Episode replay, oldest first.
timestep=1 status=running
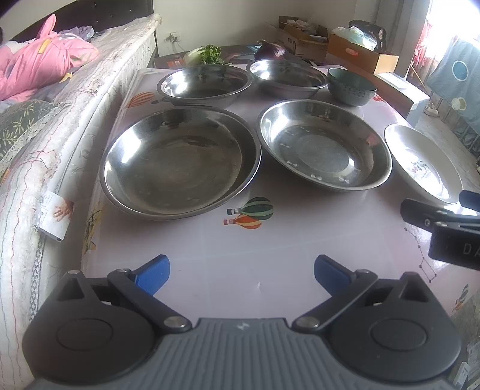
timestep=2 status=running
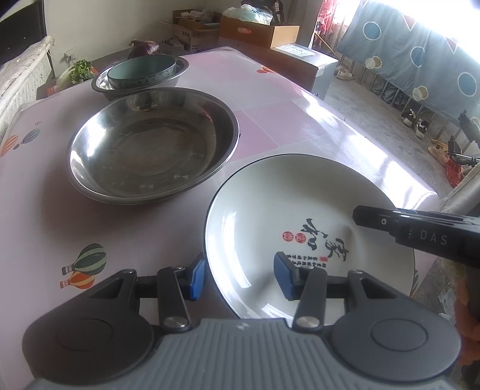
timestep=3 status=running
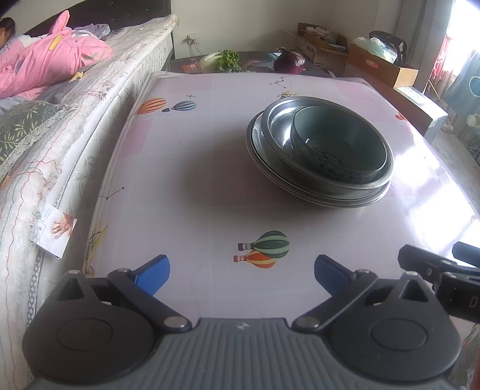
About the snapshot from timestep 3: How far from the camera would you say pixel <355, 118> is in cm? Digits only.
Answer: 24.8
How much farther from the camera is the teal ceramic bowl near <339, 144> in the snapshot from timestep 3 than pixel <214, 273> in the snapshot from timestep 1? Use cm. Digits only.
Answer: 6.2
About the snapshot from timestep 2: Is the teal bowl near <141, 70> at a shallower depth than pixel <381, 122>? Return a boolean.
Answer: true
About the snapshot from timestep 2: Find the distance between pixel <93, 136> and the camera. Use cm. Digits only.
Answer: 22.8
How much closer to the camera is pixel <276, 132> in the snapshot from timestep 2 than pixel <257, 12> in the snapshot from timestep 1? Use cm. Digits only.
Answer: 106.0
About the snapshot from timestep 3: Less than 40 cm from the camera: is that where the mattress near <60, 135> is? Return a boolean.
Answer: true
